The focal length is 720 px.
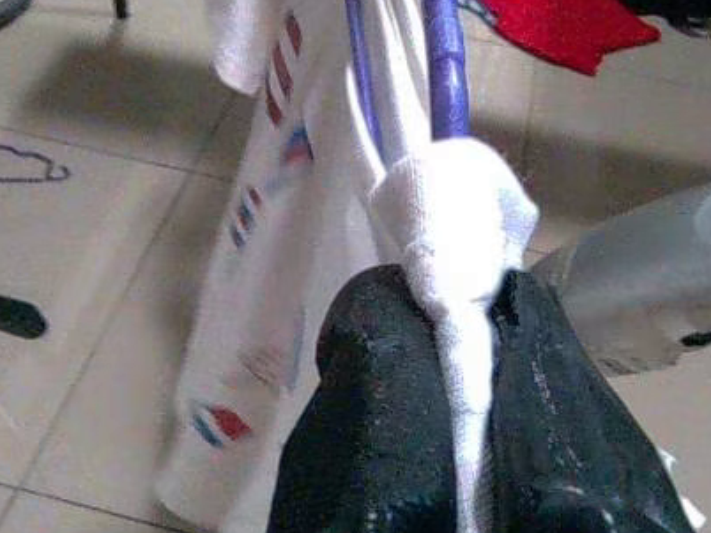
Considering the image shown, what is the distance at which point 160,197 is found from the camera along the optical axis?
45.57 inches

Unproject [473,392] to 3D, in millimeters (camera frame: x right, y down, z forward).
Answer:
(11, 12, 69)

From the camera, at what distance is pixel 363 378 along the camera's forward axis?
0.223ft

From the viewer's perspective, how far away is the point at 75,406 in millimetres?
943

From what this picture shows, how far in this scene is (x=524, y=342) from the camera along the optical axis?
70 millimetres

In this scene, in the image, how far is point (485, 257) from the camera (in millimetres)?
76

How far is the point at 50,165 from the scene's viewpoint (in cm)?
117.3

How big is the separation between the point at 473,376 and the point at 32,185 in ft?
3.947

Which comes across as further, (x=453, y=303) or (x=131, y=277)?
(x=131, y=277)

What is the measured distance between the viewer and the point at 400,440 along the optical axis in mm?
63

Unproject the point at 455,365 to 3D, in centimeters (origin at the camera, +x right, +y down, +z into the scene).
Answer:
(1.0, 1.0, 7.1)

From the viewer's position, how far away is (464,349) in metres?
0.071

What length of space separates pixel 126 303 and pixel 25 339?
13.7 cm

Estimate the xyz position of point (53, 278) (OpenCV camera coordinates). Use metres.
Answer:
(-0.433, 0.017, 1.049)

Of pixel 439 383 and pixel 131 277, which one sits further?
pixel 131 277

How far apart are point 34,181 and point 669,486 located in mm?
1223

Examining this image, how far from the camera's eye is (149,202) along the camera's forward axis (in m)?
1.148

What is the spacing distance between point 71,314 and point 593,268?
79.9 centimetres

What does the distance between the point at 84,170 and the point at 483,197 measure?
1.194 metres
